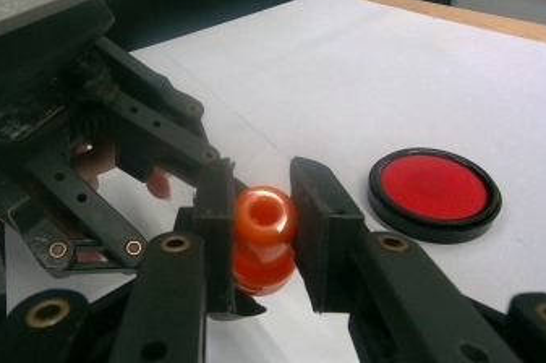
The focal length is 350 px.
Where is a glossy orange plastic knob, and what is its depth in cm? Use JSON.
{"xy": [266, 219], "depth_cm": 9.4}
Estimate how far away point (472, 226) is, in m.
0.183
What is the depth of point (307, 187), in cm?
8.5
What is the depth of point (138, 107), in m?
0.136
